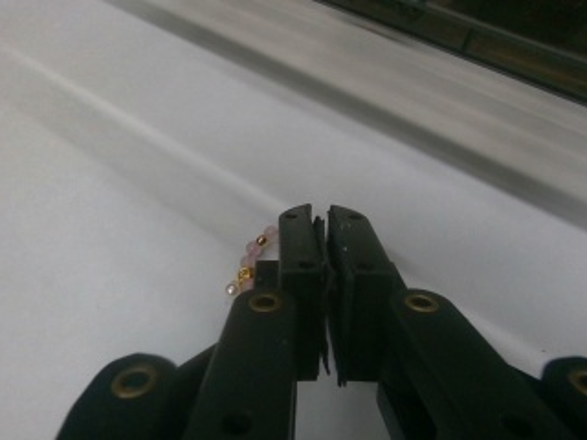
depth reading for the spot at pixel (92,362):
10.9 centimetres
farther object (the spot at pixel (387,50) | the spot at pixel (285,171)):
the spot at pixel (387,50)
additional distance the spot at pixel (41,373) beyond the spot at pixel (334,321):
2.4 centimetres
depth at the spot at pixel (94,158):
14.2 centimetres
the spot at pixel (444,217) observed depth:
13.2 centimetres
